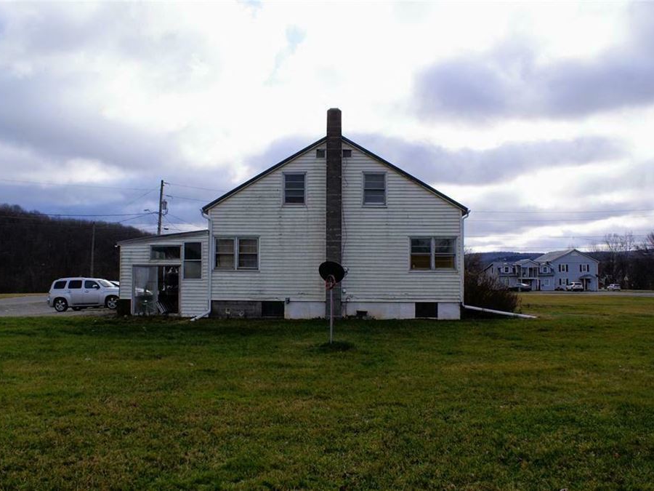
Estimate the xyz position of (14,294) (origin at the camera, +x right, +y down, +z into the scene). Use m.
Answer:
(-28.43, 4.50, 47.19)

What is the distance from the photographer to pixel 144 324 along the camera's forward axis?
683 inches

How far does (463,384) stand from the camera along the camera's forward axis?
25.4 feet

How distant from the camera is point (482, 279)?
23754 millimetres

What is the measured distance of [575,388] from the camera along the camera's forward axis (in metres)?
7.48

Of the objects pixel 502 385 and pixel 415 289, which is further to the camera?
pixel 415 289

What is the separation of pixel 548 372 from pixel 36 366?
923cm

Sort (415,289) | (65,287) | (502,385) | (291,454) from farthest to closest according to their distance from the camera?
(65,287) → (415,289) → (502,385) → (291,454)

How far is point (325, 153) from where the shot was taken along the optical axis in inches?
771

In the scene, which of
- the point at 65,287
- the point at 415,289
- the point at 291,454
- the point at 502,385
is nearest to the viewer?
the point at 291,454

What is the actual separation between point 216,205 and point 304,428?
15177 mm

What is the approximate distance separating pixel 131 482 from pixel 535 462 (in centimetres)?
355

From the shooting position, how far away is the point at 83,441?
5.24 m

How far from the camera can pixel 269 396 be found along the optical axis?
7.15 metres

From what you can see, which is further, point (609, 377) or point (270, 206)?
point (270, 206)

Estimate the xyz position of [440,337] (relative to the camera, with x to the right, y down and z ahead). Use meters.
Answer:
(3.07, 2.46, 13.72)

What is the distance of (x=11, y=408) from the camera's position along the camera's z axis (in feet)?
21.3

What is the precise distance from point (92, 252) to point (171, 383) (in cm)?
5015

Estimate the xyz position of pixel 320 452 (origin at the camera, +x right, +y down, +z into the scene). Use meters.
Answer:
(-0.07, 1.99, 4.94)

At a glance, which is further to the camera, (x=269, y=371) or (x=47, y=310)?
(x=47, y=310)

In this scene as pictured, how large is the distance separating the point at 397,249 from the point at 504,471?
14.9 metres

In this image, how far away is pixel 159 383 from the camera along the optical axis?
7.93m

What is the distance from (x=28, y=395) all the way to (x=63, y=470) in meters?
3.27
